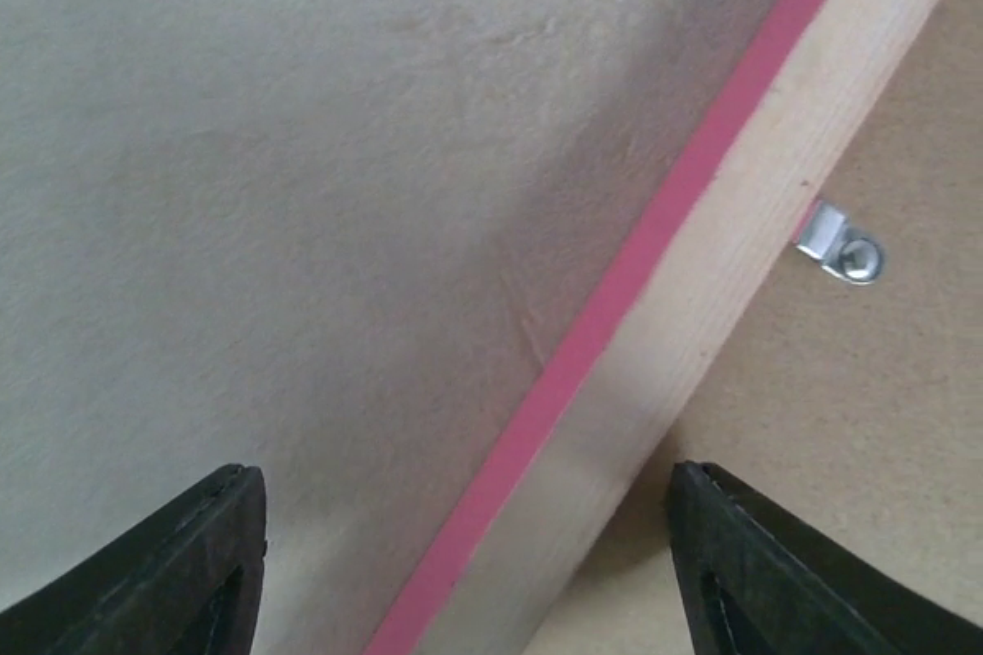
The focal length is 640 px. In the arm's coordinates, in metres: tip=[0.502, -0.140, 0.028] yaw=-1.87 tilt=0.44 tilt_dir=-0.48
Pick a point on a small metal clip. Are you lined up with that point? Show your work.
Small metal clip: pixel (845, 251)
Where the gripper would land: (466, 491)
Error right in the image ≈ 0.058 m
Error up in the image ≈ 0.036 m
Image right, in the arm's axes = (cos(yaw), sin(yaw)) = (cos(-1.87), sin(-1.87)) = (-0.295, -0.956)
Image up, in the arm's axes = (-sin(yaw), cos(yaw)) = (0.956, -0.295)
Move = error right * image right + error up * image up = 0.058 * (-0.295, -0.956) + 0.036 * (0.956, -0.295) = (0.017, -0.066) m
Target = tip + move = (0.502, -0.140) + (0.017, -0.066) = (0.519, -0.206) m
Distance to move = sqrt(0.017^2 + (-0.066)^2) = 0.068 m
Lined up (within 0.02 m)? 0.068 >= 0.02, so no
